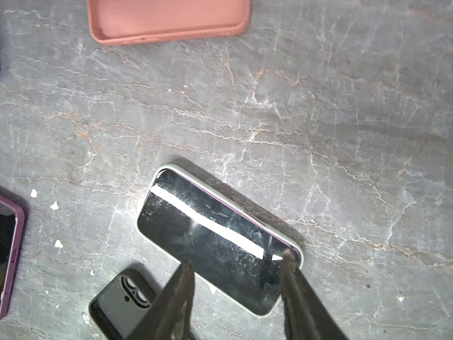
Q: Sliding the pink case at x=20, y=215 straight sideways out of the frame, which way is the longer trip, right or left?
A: Right.
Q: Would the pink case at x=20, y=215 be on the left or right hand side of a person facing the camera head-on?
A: Right.
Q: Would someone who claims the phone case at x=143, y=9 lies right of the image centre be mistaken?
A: Yes.
